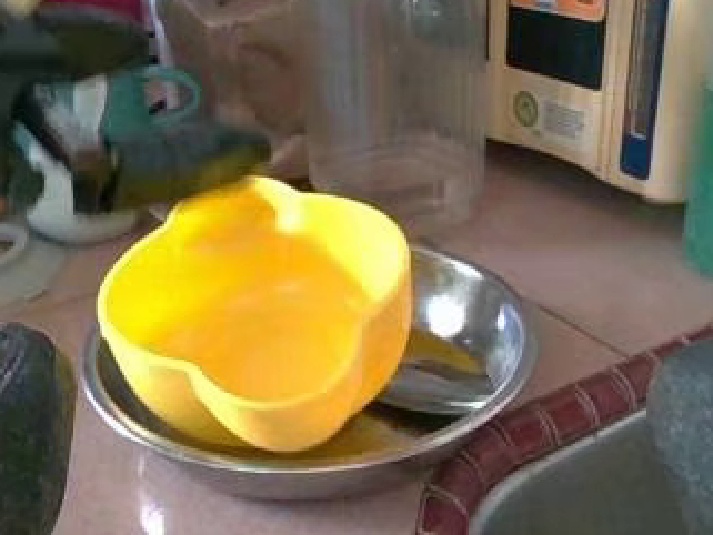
- Estimate the camera's range to the metal spoon located at <434, 374>.
- Depth: 31.7 centimetres.
- Compute the depth of the point at <125, 267> in camera coordinates.
- 32.0 centimetres, roughly.
- In terms of distance from the camera, by what margin does the point at <223, 271> exceed the point at <7, 431>?
- Estimated 27.5 centimetres.
- Would you say the point at <707, 314> lies more than 60 centimetres from where the camera is?
- no
- Please tell me the depth of the point at <547, 318> as seen from the camera.
- It's 38.7 centimetres away.
- The point at <591, 416> and the point at <181, 380>: which is further from the camera?
- I think the point at <591, 416>.
- Could you tell me how far apart the metal spoon located at <434, 374> and the point at <547, 318> really are?
- approx 9.0 centimetres
